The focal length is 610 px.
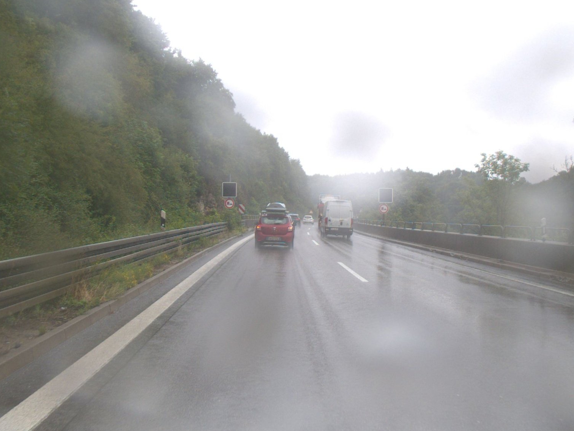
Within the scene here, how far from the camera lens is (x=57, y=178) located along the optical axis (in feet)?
47.8

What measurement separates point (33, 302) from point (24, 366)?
2074mm

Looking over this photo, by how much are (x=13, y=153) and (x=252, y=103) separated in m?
35.7

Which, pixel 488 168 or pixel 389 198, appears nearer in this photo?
pixel 488 168

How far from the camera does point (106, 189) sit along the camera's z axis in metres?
20.4

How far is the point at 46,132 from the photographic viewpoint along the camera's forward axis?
1435 centimetres

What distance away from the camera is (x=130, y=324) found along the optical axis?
846 centimetres

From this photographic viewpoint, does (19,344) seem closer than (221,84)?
Yes

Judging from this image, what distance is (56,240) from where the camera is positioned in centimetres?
1331

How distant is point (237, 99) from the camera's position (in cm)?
4600

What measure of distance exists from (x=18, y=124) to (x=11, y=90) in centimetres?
282

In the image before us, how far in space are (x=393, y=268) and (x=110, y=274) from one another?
39140 millimetres

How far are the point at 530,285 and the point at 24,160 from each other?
45.7 feet

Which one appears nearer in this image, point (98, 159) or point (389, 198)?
point (98, 159)

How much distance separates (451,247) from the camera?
1071 inches

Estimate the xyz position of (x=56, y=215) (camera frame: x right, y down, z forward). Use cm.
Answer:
(-550, 0, 1469)

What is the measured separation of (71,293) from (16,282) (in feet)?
5.68

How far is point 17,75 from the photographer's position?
14566mm

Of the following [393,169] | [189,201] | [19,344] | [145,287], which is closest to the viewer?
[19,344]

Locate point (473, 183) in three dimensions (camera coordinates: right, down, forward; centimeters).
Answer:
(1355, -223, 4437)

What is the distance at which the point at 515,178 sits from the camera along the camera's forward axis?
41.0 m

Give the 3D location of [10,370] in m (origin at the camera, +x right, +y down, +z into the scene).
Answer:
(-2.56, 1.37, 5.71)

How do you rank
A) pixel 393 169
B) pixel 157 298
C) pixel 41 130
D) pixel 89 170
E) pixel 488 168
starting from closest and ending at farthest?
pixel 157 298
pixel 41 130
pixel 89 170
pixel 488 168
pixel 393 169
